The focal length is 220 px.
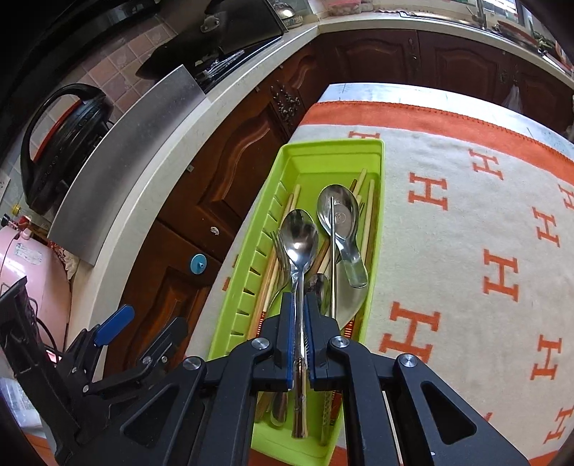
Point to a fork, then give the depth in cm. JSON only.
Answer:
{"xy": [282, 251], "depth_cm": 20.9}

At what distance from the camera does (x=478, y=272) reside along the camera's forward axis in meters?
0.154

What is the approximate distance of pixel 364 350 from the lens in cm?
7.4

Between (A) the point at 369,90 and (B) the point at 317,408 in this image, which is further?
(A) the point at 369,90

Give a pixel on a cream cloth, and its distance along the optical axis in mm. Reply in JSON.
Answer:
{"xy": [466, 222], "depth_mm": 176}

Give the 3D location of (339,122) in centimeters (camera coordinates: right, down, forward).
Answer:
(6.7, -19.5, 30.1)

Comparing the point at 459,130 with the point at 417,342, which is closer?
the point at 417,342

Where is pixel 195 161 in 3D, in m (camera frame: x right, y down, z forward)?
(-0.162, -0.136, 0.306)

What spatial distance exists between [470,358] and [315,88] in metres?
0.783

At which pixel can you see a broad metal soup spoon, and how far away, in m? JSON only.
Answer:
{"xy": [339, 212], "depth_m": 0.206}

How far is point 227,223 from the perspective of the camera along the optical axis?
0.416 meters

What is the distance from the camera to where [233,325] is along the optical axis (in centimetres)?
18.3

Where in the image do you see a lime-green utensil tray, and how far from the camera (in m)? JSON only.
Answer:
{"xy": [373, 172], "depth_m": 0.232}

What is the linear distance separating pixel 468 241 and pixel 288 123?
50.6 cm

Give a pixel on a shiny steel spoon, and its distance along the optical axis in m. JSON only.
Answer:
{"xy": [299, 235], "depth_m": 0.204}

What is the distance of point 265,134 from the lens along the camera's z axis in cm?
45.4

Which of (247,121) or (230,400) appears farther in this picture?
(247,121)

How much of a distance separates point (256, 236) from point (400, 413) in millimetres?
187

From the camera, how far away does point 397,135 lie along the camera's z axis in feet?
0.830

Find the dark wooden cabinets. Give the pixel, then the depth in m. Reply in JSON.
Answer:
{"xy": [230, 172], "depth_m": 0.396}

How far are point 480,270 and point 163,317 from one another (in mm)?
441

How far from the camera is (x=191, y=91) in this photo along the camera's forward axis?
29.0 cm

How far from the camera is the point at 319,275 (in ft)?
0.636
